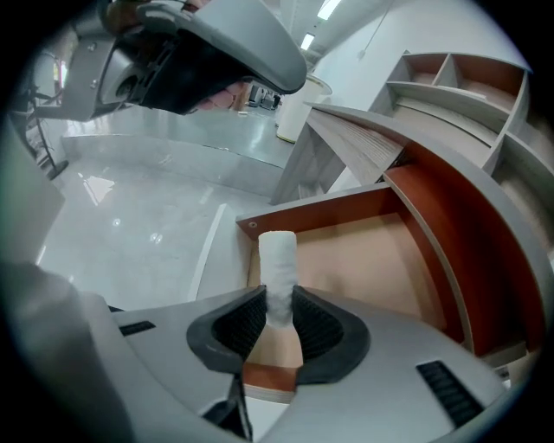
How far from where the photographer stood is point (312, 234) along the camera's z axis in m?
0.192

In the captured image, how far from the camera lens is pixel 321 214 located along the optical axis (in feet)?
0.555

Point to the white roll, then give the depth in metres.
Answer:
(278, 260), 0.109 metres

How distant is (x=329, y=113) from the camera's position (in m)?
0.312

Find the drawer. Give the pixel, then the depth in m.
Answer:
(381, 260), 0.134 m

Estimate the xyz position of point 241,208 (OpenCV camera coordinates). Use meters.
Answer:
(-0.258, -0.097, 0.865)

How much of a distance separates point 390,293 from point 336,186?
0.876m

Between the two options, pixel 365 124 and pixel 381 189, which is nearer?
pixel 381 189

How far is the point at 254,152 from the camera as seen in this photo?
0.887 meters

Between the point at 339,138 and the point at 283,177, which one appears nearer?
the point at 339,138

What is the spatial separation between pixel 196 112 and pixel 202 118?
0.386 meters

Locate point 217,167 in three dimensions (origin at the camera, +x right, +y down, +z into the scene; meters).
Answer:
(-0.438, -0.399, 0.842)

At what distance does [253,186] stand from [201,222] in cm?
47.0

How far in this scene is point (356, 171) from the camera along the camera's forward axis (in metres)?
0.185

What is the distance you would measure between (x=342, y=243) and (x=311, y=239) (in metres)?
0.045

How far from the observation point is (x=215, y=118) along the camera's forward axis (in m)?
1.206

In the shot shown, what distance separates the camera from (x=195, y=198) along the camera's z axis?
77.0cm

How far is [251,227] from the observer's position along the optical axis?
0.194 meters

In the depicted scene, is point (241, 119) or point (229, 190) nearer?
point (229, 190)
